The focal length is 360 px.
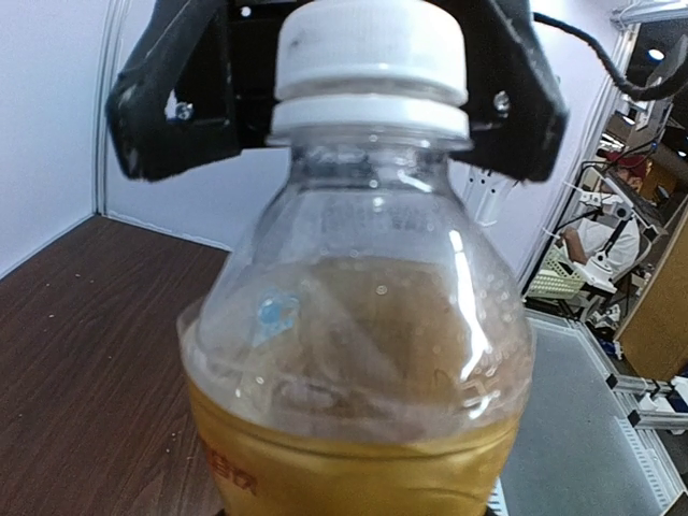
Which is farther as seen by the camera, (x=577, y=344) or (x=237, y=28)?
(x=577, y=344)

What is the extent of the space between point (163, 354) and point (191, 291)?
15.5 cm

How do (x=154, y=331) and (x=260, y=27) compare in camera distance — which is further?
(x=154, y=331)

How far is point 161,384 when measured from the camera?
0.395 meters

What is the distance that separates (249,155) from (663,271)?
120.42 inches

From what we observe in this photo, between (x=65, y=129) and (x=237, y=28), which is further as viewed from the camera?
(x=65, y=129)

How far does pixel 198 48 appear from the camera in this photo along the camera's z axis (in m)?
0.084

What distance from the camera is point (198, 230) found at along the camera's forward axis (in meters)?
0.748

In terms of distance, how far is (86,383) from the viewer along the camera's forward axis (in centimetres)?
34.9

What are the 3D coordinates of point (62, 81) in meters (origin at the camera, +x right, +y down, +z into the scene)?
(-0.562, -0.364, 0.478)

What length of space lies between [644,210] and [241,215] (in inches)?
32.74

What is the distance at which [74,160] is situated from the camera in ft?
1.952

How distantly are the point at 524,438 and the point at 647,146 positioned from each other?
563mm

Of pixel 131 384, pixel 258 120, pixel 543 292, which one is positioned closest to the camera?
pixel 258 120

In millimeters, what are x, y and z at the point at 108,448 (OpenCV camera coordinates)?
(-262, 192, 294)

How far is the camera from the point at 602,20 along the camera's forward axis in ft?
1.619

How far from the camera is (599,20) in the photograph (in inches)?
19.50

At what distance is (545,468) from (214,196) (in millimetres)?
781

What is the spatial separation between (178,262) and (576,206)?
818mm

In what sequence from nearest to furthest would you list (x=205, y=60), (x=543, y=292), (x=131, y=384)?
1. (x=205, y=60)
2. (x=131, y=384)
3. (x=543, y=292)

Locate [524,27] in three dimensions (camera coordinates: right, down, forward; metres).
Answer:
(0.035, -0.049, 0.057)

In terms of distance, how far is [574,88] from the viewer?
570 mm

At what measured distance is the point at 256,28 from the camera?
105 millimetres
